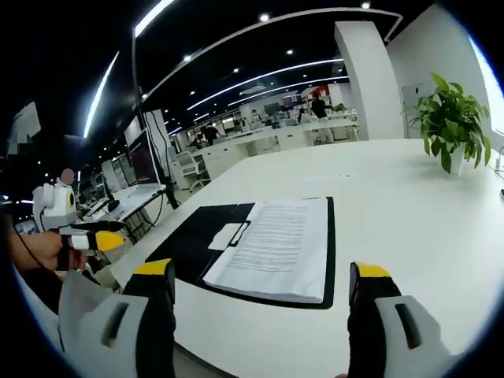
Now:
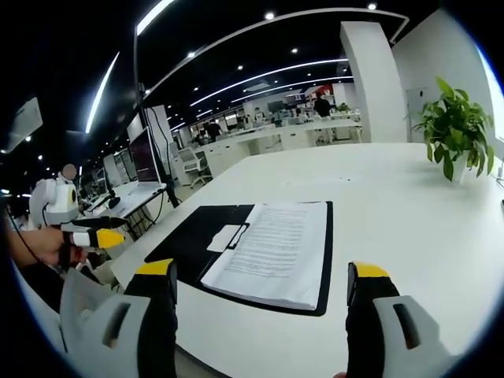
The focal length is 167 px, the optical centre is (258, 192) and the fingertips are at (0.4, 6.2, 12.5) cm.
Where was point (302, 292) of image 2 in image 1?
[308, 285]
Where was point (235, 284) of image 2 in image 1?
[238, 281]
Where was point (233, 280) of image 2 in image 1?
[236, 277]
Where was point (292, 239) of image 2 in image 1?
[294, 234]
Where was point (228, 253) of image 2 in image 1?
[230, 251]
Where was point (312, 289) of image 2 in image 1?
[317, 282]
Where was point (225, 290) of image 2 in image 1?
[229, 288]
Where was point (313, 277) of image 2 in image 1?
[318, 270]
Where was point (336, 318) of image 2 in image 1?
[341, 312]
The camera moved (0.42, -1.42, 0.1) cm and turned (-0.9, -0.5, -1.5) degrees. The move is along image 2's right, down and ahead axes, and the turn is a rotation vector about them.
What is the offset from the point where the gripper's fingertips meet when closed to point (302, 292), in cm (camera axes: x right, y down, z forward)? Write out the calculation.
In image 1: (308, 285)
Lens distortion: too large to triangulate
Depth ≈ 21.2 cm
Right of the camera ≈ 6.7 cm
Down from the camera ≈ 15.0 cm
From the fingertips = (right, down, depth) − fingertips = (6.7, 15.0, 21.2) − (0.4, 6.2, 12.5) = (6.3, 8.8, 8.7) cm
Between the fingers? no
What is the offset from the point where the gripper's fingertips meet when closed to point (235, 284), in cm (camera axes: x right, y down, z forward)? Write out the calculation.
In image 1: (238, 281)
Lens distortion: too large to triangulate
Depth ≈ 26.0 cm
Right of the camera ≈ -4.2 cm
Down from the camera ≈ 16.2 cm
From the fingertips = (right, down, depth) − fingertips = (-4.2, 16.2, 26.0) − (0.4, 6.2, 12.5) = (-4.6, 10.0, 13.5) cm
Between the fingers? no
